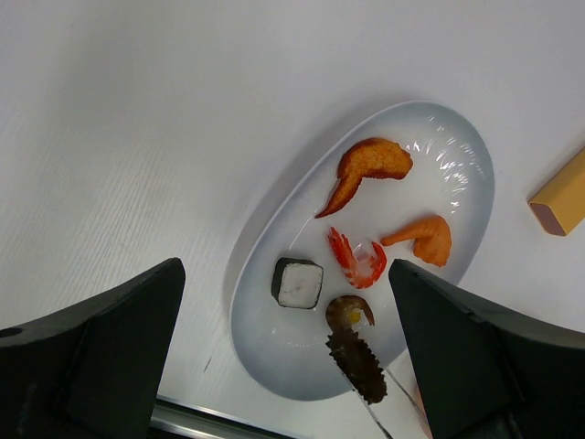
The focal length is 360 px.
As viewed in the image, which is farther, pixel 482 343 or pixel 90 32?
pixel 90 32

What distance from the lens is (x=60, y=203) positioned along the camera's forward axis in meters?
0.29

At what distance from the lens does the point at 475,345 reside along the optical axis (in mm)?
83

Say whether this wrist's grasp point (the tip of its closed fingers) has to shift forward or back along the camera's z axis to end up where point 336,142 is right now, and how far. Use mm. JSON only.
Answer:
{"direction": "forward", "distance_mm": 160}

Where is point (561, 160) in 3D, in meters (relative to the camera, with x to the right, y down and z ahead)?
(0.310, -0.072, 0.407)

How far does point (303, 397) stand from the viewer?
0.33 metres

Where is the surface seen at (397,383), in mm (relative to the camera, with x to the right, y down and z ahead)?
(114, 178, 392)

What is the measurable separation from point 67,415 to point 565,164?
1.661 ft

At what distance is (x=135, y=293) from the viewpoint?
0.10 metres

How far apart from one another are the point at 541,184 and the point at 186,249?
39.7 cm

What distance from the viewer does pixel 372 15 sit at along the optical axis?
0.33 m

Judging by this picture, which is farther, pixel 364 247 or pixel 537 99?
pixel 537 99

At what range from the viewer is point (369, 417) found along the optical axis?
15.30 inches

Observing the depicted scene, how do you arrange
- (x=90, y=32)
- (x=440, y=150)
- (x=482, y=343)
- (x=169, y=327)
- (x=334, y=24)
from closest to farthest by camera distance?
(x=482, y=343) → (x=169, y=327) → (x=90, y=32) → (x=334, y=24) → (x=440, y=150)

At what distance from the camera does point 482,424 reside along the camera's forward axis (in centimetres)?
8.1

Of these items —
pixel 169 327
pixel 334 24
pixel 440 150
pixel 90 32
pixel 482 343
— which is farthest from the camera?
pixel 440 150

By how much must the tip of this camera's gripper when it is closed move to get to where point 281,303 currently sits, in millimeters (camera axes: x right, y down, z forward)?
(-9, 52, 166)

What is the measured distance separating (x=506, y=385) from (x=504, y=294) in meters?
0.40

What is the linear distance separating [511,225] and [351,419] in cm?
28.1

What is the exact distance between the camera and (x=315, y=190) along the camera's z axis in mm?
329

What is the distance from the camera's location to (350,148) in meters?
0.32

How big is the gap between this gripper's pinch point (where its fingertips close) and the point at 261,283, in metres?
0.18

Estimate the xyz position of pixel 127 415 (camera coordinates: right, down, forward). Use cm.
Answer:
(-4.6, 5.3, 9.8)

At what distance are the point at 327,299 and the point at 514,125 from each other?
0.28 meters

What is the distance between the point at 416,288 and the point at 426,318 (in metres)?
0.01

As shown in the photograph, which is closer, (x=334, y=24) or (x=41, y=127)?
(x=41, y=127)

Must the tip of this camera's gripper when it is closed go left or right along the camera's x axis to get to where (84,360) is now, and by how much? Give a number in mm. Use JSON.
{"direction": "left", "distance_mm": 44}
